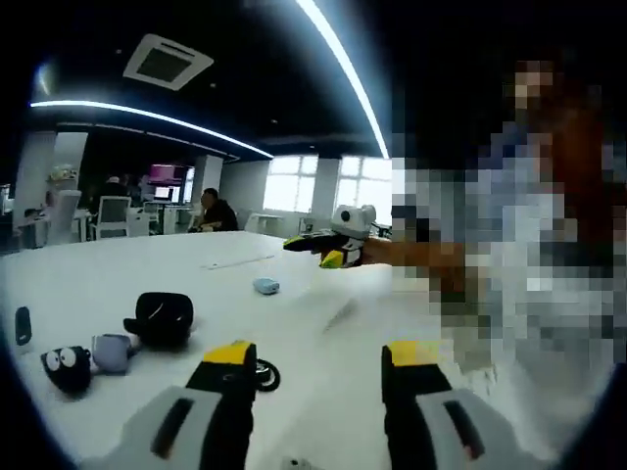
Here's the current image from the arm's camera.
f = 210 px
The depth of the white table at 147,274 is 0.36 m.
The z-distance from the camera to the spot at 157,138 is 3.31 m.
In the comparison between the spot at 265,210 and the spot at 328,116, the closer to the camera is the spot at 328,116.
